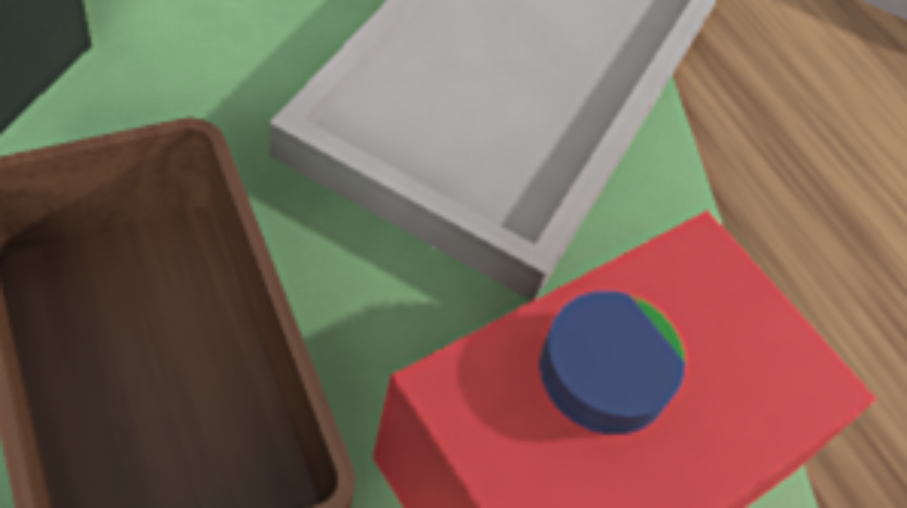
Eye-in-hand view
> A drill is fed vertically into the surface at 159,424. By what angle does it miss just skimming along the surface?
Roughly 90 deg
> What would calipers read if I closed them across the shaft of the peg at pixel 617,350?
Roughly 1.1 inches
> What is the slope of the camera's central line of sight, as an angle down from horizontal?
Roughly 56 deg
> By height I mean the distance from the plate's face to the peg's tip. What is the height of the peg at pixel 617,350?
Roughly 0.4 inches
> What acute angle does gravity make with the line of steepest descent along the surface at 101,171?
Roughly 0 deg
